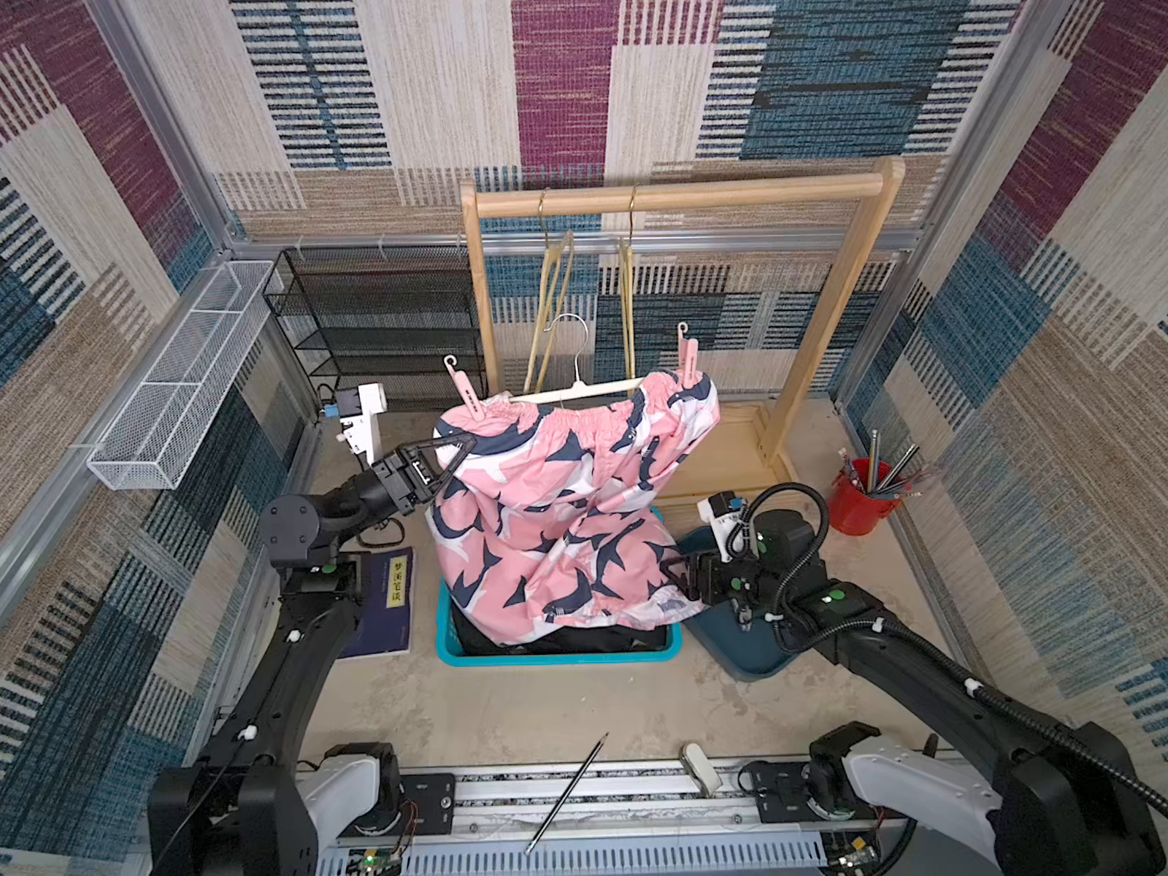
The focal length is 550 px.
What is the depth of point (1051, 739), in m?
0.433
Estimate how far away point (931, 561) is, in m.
0.998
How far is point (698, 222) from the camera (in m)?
0.960
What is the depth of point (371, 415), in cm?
58.6
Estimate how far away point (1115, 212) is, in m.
0.648
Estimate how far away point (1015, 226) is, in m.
0.787
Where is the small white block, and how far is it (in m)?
(695, 758), 0.753 m
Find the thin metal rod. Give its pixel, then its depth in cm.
(570, 790), 76.1 cm
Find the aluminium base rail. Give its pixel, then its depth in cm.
(642, 817), 74.2 cm
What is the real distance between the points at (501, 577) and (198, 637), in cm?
51.0
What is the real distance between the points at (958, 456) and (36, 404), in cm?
127.6
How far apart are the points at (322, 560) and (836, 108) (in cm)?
92.8
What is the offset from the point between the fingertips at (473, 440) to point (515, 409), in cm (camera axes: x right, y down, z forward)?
4.8, -3.5, -0.6
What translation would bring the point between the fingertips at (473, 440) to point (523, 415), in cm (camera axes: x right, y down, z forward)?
5.6, -2.8, -0.1
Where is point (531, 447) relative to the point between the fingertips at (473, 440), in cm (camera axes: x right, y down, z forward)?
6.5, 0.8, 0.6
